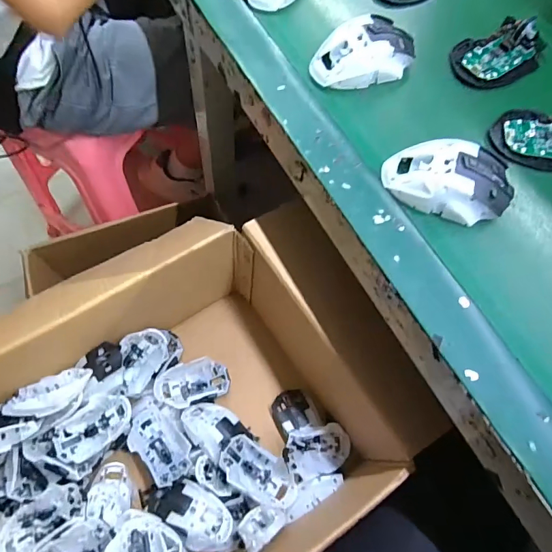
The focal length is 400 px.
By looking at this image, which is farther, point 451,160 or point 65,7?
point 65,7

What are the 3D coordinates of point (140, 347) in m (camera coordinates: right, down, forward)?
(-0.204, 0.109, 0.579)

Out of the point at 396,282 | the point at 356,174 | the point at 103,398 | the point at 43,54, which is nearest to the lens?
the point at 396,282

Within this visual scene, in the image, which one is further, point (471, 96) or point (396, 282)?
point (471, 96)

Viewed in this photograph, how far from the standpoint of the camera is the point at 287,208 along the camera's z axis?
52.3cm

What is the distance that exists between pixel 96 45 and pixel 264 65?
368mm

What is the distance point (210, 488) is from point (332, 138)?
1.543 ft

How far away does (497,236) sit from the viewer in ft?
1.271

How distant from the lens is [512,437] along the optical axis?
0.303 meters

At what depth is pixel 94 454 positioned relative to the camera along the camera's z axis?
51.8 cm

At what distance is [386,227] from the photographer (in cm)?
37.7

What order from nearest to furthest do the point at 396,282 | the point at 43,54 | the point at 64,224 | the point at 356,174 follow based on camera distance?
the point at 396,282 → the point at 356,174 → the point at 43,54 → the point at 64,224

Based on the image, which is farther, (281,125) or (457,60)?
(457,60)

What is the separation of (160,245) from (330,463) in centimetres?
42.8

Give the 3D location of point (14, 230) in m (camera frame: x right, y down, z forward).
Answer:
(-0.841, -0.143, 1.246)

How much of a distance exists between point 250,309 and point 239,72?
369mm

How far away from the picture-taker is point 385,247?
36.8cm

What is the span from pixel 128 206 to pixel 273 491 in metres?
0.656

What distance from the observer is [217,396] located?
1.993 feet

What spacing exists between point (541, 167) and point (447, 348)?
0.227 meters

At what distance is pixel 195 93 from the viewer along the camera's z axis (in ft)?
2.093

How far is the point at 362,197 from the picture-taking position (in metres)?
0.389

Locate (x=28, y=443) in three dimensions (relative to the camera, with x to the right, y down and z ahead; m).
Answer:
(-0.344, 0.233, 0.516)
